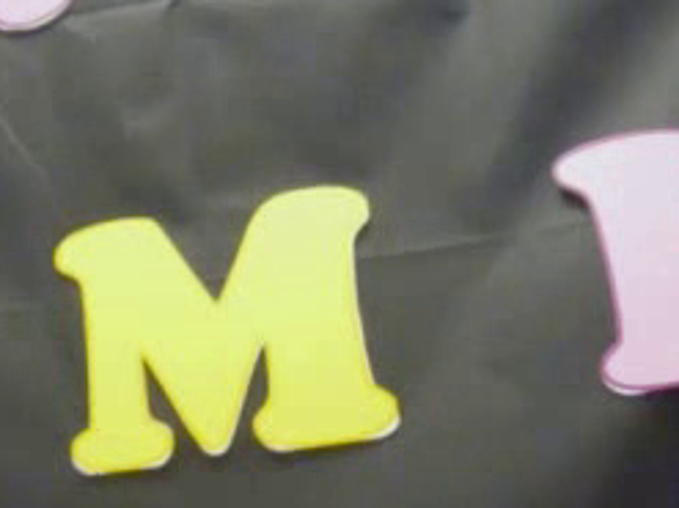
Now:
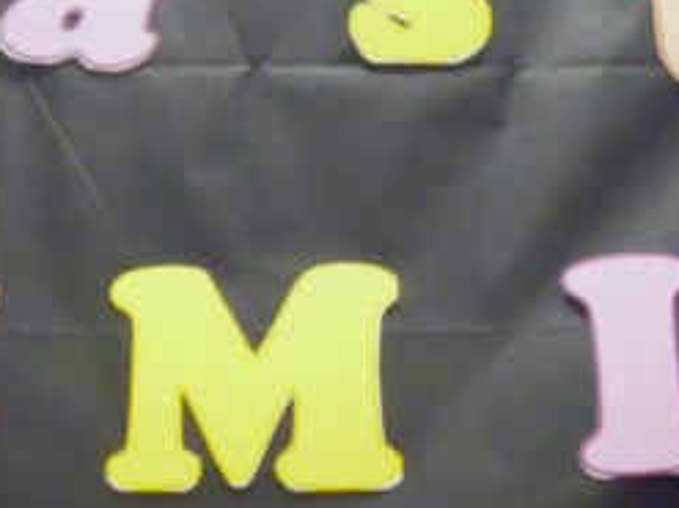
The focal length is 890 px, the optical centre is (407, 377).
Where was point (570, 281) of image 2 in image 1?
[563, 174]
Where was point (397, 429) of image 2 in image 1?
[385, 366]
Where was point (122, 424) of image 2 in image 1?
[84, 400]
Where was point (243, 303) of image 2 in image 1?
[197, 249]
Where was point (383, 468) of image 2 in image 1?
[376, 413]
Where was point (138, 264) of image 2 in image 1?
[81, 225]
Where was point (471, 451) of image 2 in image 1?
[476, 381]
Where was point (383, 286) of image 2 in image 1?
[350, 209]
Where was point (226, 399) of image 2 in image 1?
[191, 357]
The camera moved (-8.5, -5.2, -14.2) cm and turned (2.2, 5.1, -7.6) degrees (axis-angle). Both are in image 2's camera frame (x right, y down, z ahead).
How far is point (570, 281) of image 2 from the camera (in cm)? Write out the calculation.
In image 1: (563, 174)
Lens distortion: too large to triangulate
Estimated depth ≈ 103.2 cm
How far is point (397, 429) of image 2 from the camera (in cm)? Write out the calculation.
In image 1: (385, 366)
Lens distortion: too large to triangulate
Estimated depth ≈ 101.5 cm
